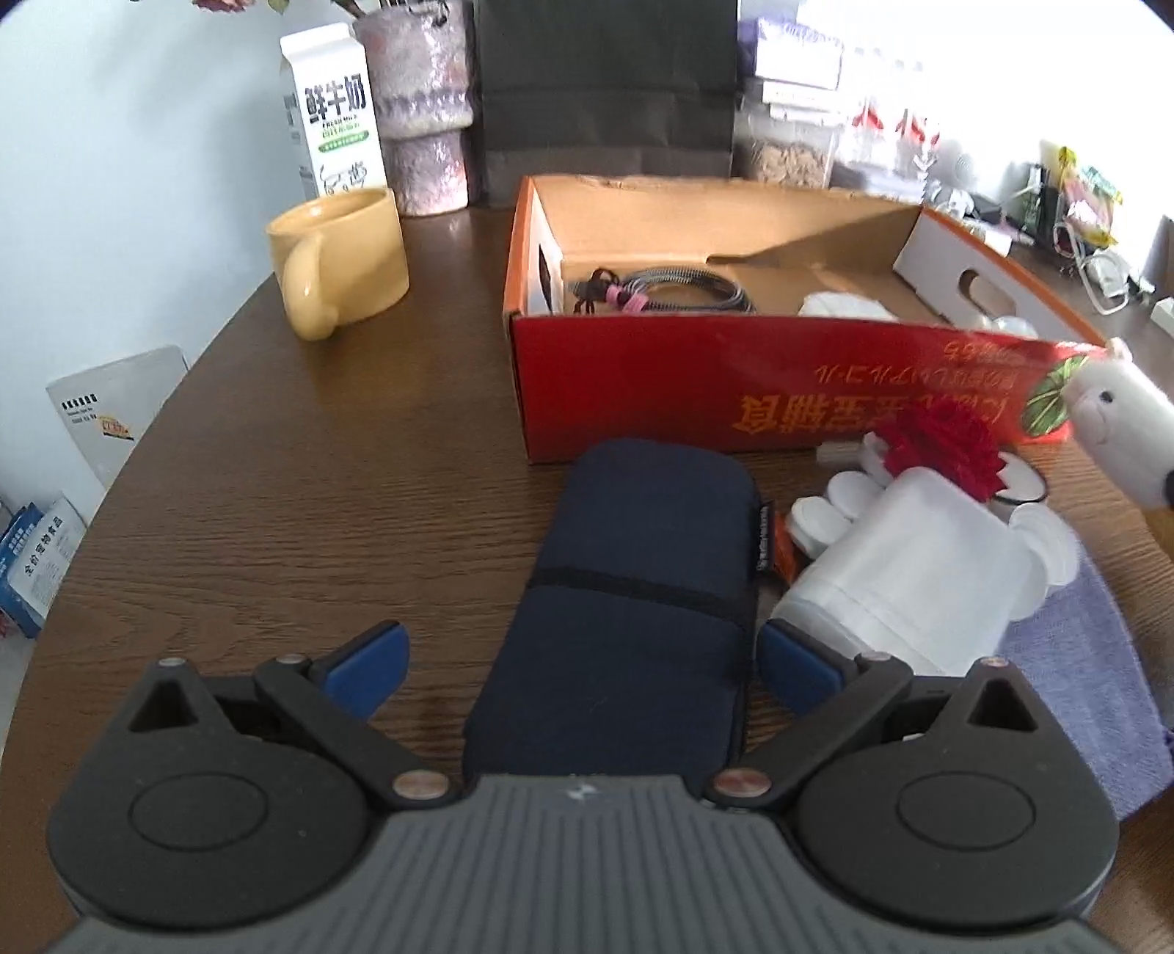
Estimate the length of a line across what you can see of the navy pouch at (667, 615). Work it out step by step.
Real size ≈ 6.8 cm
Opposite edges: (518, 607), (753, 621)
Size in the image = √((753 − 518)² + (621 − 607)²) = 235 px
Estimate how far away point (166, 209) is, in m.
0.533
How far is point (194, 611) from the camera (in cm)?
18.3
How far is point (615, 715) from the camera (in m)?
0.130
